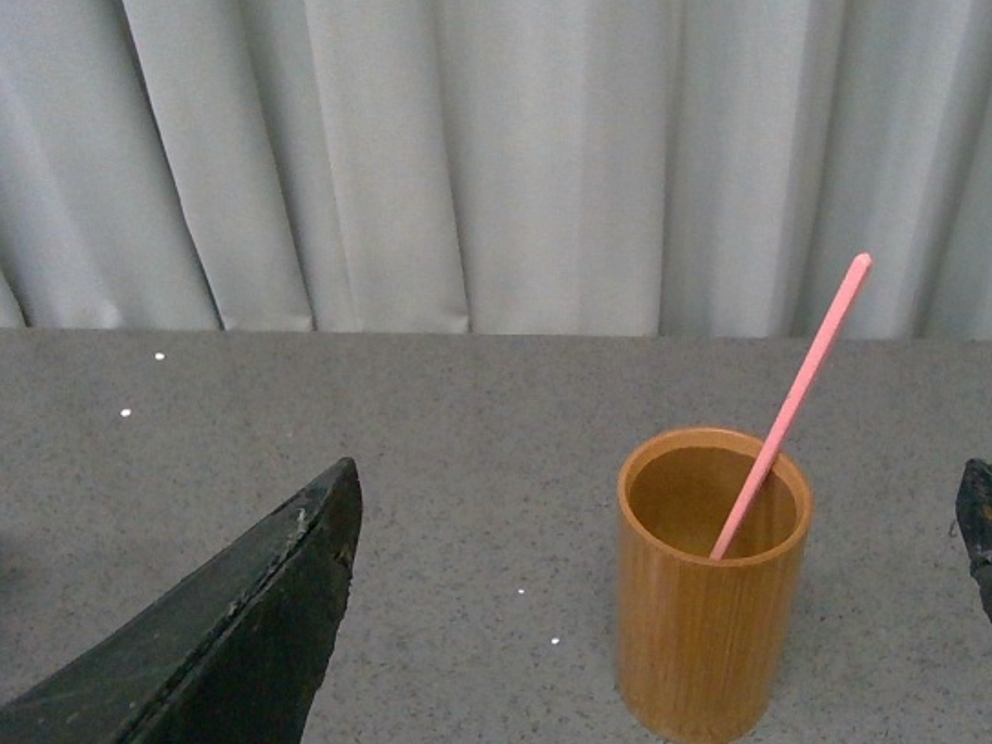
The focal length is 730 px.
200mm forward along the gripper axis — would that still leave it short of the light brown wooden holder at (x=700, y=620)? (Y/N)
N

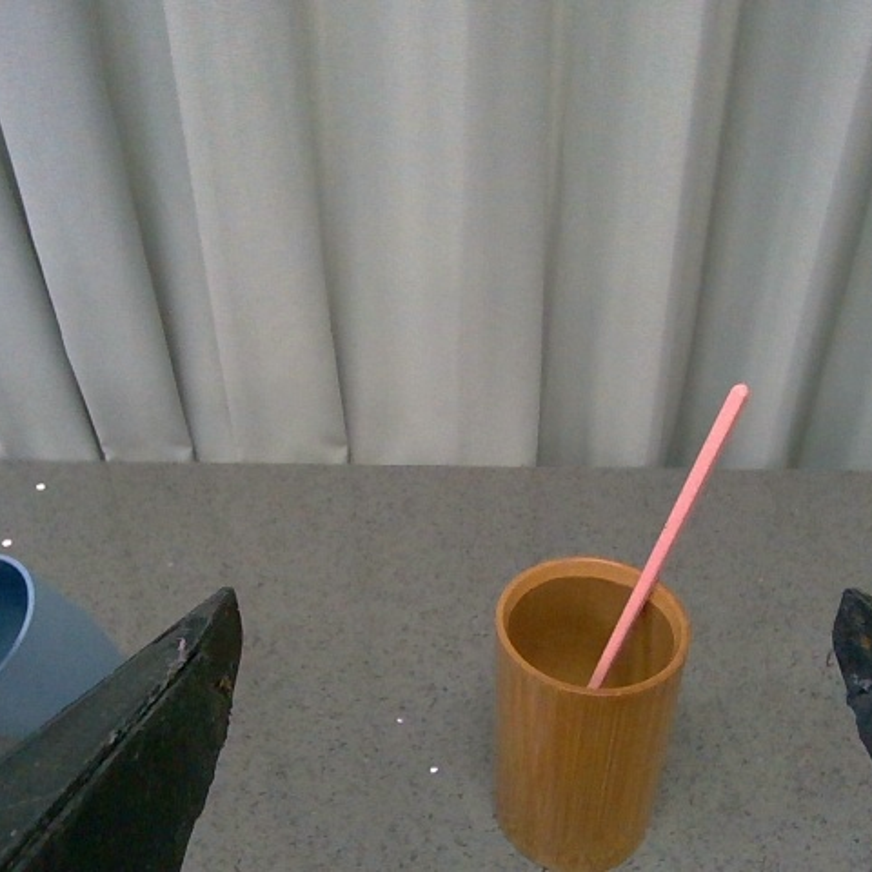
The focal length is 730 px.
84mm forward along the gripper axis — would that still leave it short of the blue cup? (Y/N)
Y

